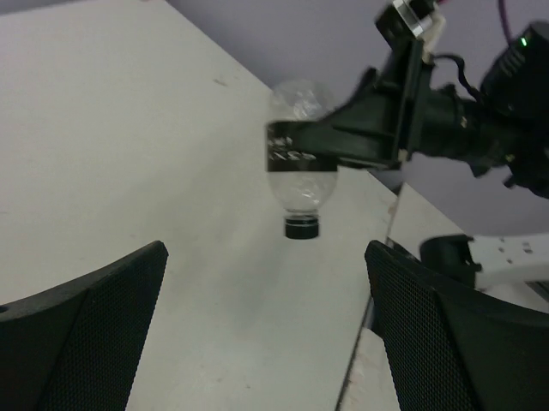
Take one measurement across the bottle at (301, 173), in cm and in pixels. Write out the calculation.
Real size ≈ 13.7 cm
Opposite edges: (299, 80), (304, 238)
Size in pixels = √((304 − 299)² + (238 − 80)²) = 158 px
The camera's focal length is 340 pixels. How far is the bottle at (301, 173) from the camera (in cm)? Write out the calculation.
Distance = focal length × real size / size in pixels = 340 × 13.7 / 158 = 29.5 cm
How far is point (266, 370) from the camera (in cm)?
40.3
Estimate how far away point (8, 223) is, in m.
0.348
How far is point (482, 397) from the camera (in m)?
0.069
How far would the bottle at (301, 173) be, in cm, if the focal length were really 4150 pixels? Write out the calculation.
Distance = focal length × real size / size in pixels = 4150 × 13.7 / 158 = 359.8 cm
